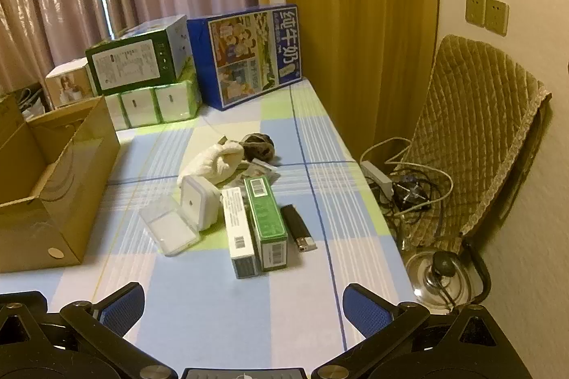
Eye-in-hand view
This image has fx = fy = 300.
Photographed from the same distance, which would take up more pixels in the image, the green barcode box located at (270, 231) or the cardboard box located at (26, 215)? the cardboard box
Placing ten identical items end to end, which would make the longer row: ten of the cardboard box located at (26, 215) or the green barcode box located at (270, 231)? the cardboard box
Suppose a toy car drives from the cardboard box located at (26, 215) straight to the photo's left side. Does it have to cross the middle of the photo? no
